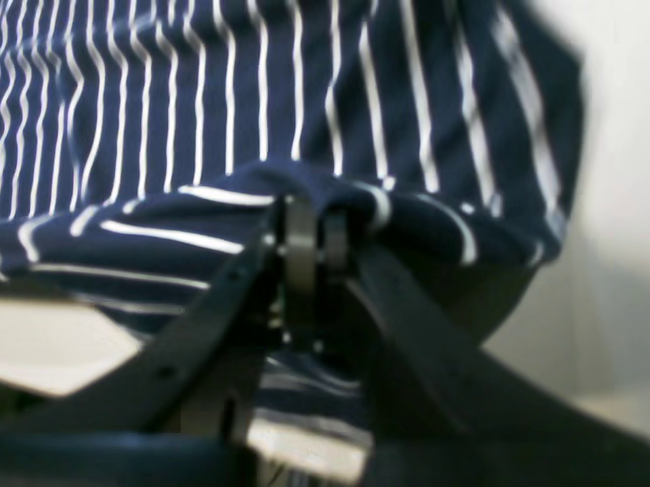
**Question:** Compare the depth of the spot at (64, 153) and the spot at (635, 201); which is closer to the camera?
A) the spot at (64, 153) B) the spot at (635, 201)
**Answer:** B

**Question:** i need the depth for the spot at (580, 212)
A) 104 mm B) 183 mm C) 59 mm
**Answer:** B

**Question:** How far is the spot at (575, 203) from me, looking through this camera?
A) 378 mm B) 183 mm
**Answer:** B

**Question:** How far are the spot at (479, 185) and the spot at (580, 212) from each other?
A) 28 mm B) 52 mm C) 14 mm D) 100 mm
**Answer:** B

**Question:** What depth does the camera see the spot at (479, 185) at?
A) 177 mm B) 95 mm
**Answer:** A

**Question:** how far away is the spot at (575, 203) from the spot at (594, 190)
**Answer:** 10 mm

